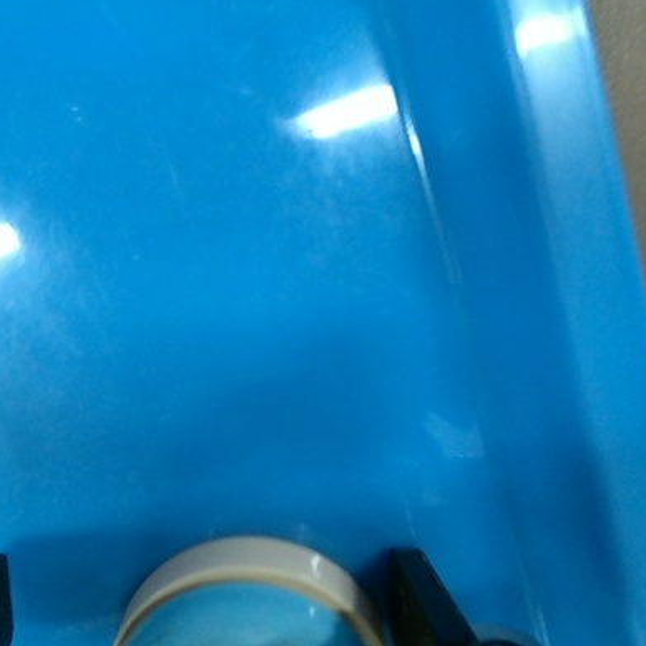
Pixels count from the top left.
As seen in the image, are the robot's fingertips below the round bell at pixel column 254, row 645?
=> No.
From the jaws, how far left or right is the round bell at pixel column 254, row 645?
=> It comes to 1.3 cm right.
